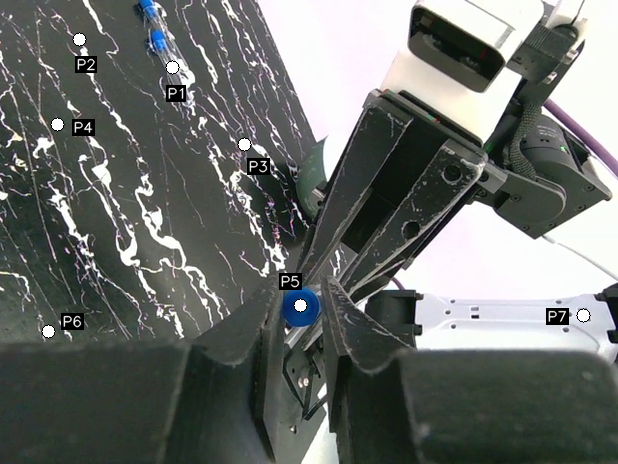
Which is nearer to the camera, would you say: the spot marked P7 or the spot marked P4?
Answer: spot marked P4
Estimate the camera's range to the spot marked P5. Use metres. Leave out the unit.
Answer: 0.126
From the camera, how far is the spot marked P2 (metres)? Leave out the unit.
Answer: 0.348
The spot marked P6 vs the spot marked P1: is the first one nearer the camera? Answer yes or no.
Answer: yes
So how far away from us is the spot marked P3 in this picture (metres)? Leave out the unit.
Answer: 0.512
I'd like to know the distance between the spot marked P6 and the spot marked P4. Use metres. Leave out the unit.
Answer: 0.169
